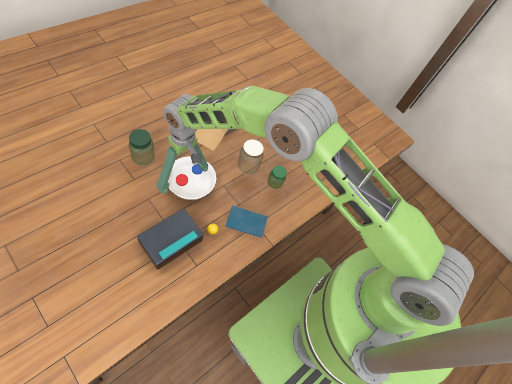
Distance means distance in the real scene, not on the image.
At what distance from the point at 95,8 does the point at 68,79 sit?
775 millimetres

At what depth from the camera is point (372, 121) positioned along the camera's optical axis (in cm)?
164.5

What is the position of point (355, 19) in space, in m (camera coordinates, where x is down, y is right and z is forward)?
(-1.165, 0.672, 2.355)

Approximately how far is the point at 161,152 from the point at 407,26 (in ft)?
5.620

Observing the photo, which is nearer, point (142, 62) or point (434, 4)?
point (142, 62)

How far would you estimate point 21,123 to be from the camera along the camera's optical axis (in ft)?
4.282

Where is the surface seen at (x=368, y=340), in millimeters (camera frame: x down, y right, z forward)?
(340, 258, 799)

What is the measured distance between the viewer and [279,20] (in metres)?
1.902

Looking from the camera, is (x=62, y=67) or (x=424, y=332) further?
(x=62, y=67)

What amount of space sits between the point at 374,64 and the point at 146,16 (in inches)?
60.01

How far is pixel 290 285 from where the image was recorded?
145.7 cm

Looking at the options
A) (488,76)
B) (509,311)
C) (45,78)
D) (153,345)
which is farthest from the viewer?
(509,311)

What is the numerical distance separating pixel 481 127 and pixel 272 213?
154.9 centimetres

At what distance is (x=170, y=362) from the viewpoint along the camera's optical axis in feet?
5.558

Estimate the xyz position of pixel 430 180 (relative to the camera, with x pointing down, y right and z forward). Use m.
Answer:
(-0.083, 1.261, 2.520)

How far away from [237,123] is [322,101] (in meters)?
0.187

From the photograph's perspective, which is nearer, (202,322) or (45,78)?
(45,78)

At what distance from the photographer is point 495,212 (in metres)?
2.254

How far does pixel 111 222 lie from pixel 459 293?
1021mm

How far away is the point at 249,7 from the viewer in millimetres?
1912

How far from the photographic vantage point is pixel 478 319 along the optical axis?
209.4 cm

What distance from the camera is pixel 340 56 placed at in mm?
2600

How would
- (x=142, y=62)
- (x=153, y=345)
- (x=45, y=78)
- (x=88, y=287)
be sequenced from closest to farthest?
(x=88, y=287) < (x=45, y=78) < (x=142, y=62) < (x=153, y=345)
